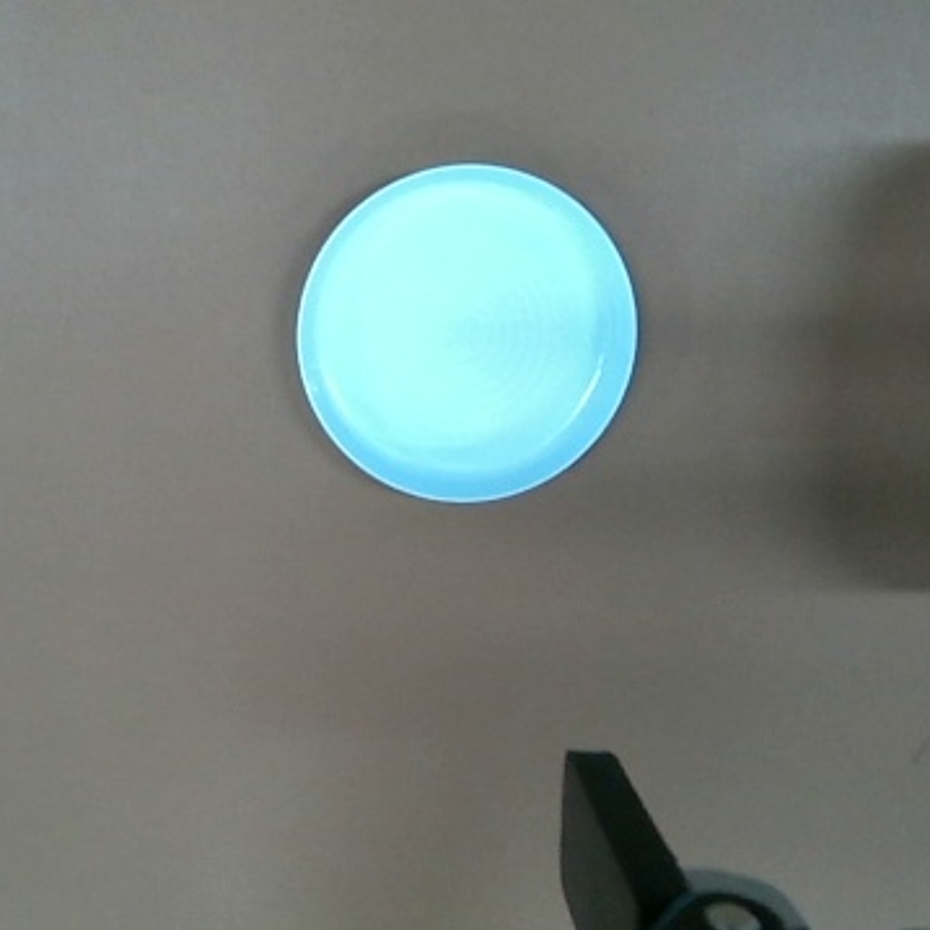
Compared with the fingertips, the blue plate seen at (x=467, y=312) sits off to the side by 3.4 inches right.
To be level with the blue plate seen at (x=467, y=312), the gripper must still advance 16.1 inches.
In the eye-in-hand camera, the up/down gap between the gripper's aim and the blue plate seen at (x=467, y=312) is 3.6 inches up.
